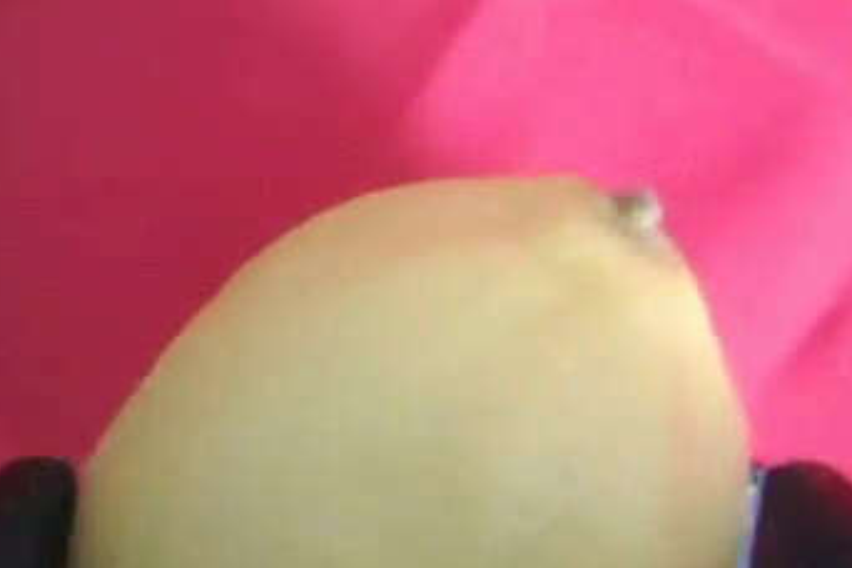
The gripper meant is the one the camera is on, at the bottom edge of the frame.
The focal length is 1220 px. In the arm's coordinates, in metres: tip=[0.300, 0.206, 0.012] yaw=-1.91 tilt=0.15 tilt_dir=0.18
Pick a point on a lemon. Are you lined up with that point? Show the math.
Lemon: at (419, 509)
Going straight down, the gripper lands at: (429, 554)
Offset right in the image ≈ 0.000 m
Offset up in the image ≈ 0.015 m
Image right, in the arm's axes = (cos(yaw), sin(yaw)) = (cos(-1.91), sin(-1.91)) = (-0.333, -0.943)
Image up, in the arm's axes = (-sin(yaw), cos(yaw)) = (0.943, -0.333)
Move = offset right × image right + offset up × image up = 0.000 × (-0.333, -0.943) + 0.015 × (0.943, -0.333) = (0.014, -0.005) m
Target = tip + move = (0.300, 0.206) + (0.014, -0.005) = (0.314, 0.201) m
Length of the move = √(0.014² + (-0.005)²) = 0.015 m
Lined up (within 0.02 m)? 0.015 < 0.02, so yes
